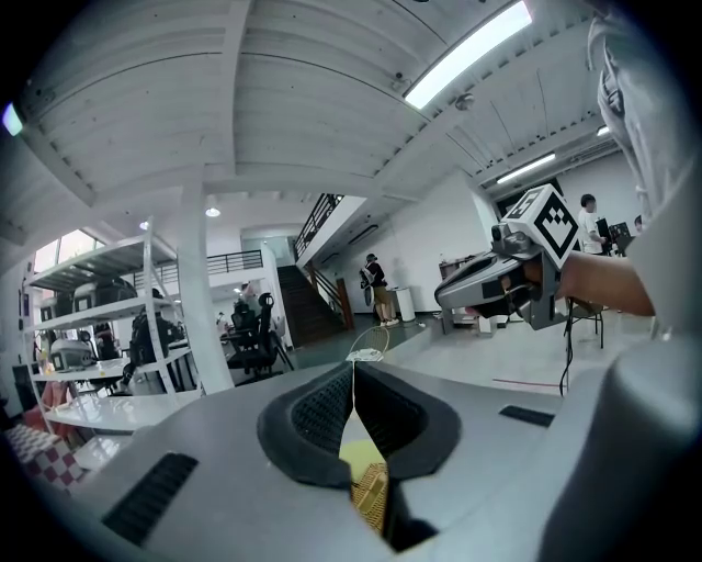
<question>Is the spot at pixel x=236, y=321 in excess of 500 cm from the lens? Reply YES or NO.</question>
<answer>NO</answer>
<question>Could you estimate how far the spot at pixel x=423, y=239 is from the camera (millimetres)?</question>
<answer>Roughly 3236 mm from the viewpoint.</answer>
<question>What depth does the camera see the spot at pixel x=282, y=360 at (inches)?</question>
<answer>About 95.2 in from the camera.</answer>
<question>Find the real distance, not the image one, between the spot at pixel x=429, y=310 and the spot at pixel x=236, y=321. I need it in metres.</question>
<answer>Best guess: 3.940 m.</answer>
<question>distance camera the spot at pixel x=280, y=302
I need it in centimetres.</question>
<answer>315.9 cm or so.</answer>
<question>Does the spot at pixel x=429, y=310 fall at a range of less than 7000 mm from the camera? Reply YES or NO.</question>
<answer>YES</answer>
